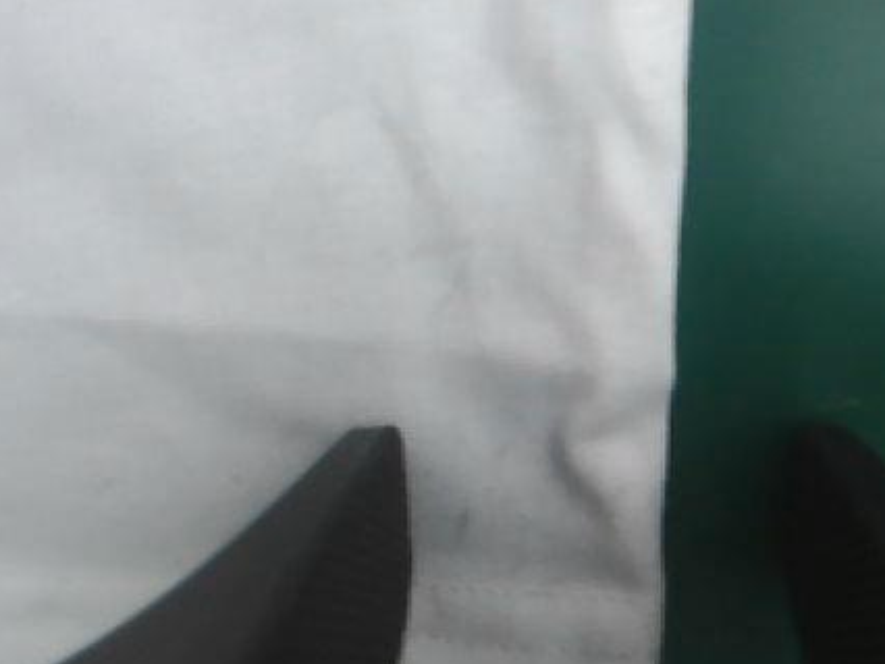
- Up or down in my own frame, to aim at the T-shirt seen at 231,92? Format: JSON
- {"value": "up"}
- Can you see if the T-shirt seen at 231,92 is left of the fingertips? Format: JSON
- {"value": true}
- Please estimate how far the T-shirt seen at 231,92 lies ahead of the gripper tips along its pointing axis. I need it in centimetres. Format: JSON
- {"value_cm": 0.6}
